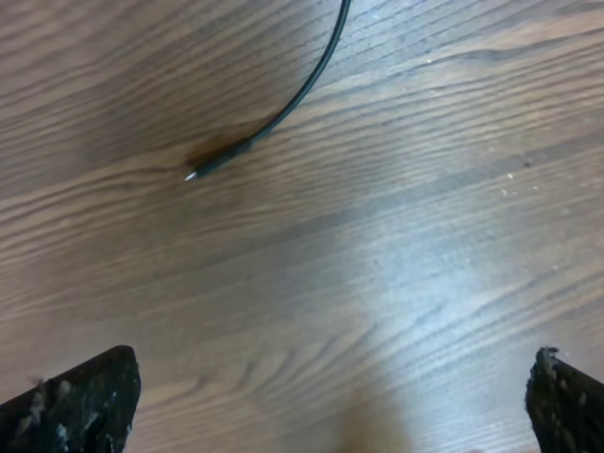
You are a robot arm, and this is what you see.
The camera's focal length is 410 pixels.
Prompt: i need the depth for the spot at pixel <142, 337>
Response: The depth is 29.3 centimeters.

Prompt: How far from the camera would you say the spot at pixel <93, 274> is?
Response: Looks like 27.3 centimeters.

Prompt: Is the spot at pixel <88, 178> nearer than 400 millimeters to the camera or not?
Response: Yes

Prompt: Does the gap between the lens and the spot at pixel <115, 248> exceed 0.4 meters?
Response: No

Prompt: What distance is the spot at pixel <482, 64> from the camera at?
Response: Estimated at 21.7 centimeters.

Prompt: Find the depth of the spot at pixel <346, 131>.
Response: It's roughly 23.3 centimeters from the lens.

